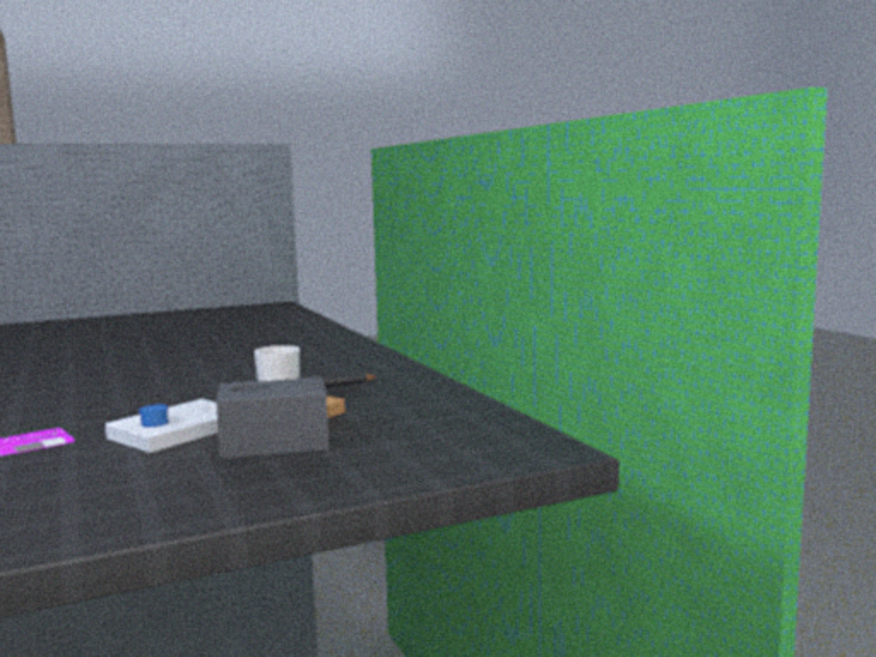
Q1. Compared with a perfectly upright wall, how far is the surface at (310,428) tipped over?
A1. 0 deg

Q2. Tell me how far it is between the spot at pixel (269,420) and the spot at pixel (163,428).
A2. 0.114 m

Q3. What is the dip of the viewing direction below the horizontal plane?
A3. 10 deg

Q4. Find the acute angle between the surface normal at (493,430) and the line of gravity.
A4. 0 deg

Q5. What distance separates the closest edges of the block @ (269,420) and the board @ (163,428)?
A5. 0.015 m

